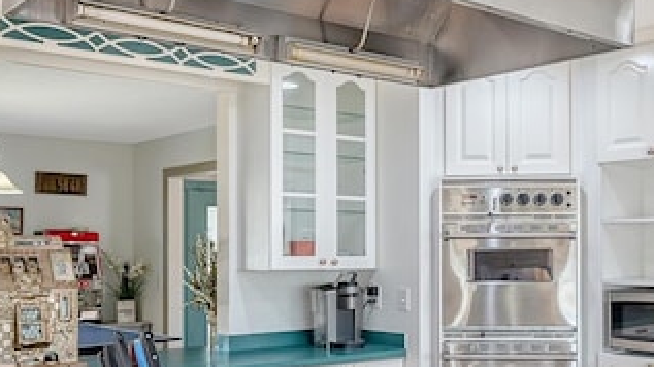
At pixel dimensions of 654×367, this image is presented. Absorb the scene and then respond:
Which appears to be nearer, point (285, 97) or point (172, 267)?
point (285, 97)

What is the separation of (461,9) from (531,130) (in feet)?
6.93

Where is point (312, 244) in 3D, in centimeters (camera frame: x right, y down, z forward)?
(-7, 30, 406)

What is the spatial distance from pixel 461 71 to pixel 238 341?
7.59ft

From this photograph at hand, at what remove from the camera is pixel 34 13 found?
161cm

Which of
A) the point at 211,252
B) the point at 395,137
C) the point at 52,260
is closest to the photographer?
the point at 52,260

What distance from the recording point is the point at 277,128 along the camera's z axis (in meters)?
4.01

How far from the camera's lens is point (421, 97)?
403 cm

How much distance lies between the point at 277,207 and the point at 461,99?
1.02m

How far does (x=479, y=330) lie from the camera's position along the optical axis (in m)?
3.84

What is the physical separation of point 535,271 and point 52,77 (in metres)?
3.08

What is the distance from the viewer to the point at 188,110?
242 inches

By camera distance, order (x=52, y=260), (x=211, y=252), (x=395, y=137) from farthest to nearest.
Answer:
(x=211, y=252) → (x=395, y=137) → (x=52, y=260)

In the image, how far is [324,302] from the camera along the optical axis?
13.5 feet

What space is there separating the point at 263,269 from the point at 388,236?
66 cm

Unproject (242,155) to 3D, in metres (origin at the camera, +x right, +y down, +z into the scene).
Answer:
(-0.42, -0.13, 4.20)

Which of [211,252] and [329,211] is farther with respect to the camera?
[211,252]

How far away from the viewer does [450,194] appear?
12.9 feet

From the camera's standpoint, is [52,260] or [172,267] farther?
[172,267]

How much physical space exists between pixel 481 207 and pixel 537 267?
1.26 ft

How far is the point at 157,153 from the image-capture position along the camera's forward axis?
7623 mm

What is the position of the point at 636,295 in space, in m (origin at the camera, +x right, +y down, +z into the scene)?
(1.42, 0.51, 3.70)

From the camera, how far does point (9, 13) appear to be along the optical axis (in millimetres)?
1571
